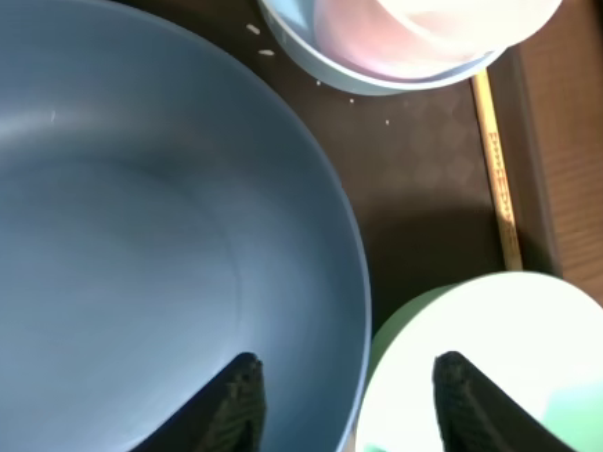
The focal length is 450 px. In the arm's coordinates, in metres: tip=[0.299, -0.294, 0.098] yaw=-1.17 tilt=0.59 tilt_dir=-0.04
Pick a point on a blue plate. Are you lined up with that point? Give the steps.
Blue plate: at (130, 249)
Where the gripper would land: (278, 313)
Error right in the image ≈ -0.059 m
Error up in the image ≈ 0.026 m
Image right, in the arm's axes = (cos(yaw), sin(yaw)) = (cos(-1.17), sin(-1.17)) = (0.390, -0.921)
Image up, in the arm's axes = (-sin(yaw), cos(yaw)) = (0.921, 0.390)
Move = error right × image right + error up × image up = -0.059 × (0.390, -0.921) + 0.026 × (0.921, 0.390) = (0.001, 0.064) m
New position = tip + move = (0.299, -0.294) + (0.001, 0.064) = (0.300, -0.230) m
Distance to move = √(0.001² + 0.064²) = 0.064 m
Lined up (within 0.02 m)? 0.064 ≥ 0.02, so no
